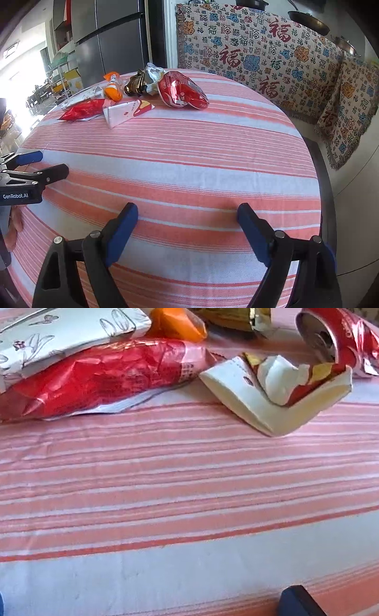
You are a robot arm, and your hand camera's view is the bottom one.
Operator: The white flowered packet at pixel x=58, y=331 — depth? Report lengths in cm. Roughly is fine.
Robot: around 15 centimeters
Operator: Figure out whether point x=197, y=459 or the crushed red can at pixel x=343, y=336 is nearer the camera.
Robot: point x=197, y=459
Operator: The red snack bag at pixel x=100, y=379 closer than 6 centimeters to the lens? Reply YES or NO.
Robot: NO
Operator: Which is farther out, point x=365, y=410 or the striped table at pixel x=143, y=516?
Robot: point x=365, y=410
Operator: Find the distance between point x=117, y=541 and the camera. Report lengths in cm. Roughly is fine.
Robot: around 12 centimeters
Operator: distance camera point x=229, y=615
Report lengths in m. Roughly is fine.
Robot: around 0.11 meters
